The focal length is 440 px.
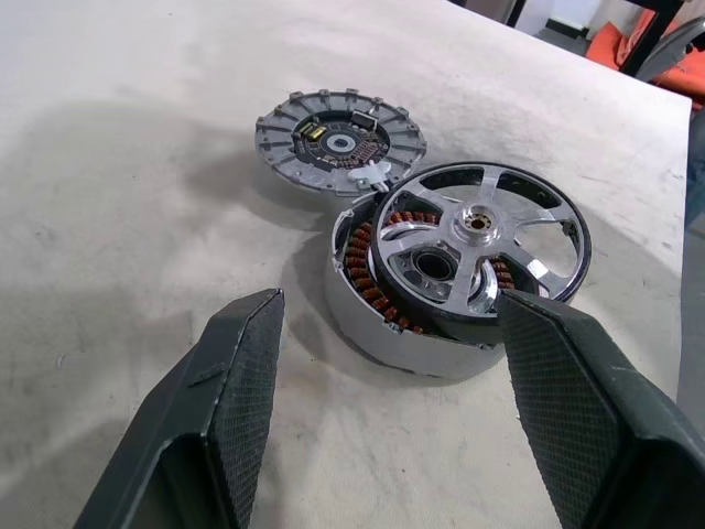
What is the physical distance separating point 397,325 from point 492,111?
225mm

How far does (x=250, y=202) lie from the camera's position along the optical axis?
7.53 inches

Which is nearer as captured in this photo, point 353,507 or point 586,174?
point 353,507

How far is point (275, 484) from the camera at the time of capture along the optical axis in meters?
0.116

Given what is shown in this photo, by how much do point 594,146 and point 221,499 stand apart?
1.076ft

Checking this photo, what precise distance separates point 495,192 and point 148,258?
135mm

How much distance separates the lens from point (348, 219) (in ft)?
0.521

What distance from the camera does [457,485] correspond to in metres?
0.126

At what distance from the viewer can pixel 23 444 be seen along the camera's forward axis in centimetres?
11.1

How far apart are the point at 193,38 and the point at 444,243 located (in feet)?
0.801

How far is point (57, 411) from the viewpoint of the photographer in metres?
0.118

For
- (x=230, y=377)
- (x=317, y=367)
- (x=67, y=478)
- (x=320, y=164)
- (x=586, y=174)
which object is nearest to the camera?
(x=230, y=377)

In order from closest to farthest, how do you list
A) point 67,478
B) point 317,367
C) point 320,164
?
point 67,478 < point 317,367 < point 320,164

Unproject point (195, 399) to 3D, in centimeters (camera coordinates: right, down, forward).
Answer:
(-2.3, 1.9, 6.3)

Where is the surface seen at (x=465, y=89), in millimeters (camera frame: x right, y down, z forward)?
(81, -130, 314)

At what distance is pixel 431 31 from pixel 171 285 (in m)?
0.343

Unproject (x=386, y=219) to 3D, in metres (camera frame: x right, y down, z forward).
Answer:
(0.012, -0.017, 0.155)

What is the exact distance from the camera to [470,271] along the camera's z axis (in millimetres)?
139

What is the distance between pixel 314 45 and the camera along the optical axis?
313 millimetres

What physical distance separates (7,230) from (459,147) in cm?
22.4

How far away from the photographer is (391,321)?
134 millimetres

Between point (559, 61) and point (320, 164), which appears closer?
point (320, 164)

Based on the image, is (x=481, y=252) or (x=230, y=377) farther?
(x=481, y=252)
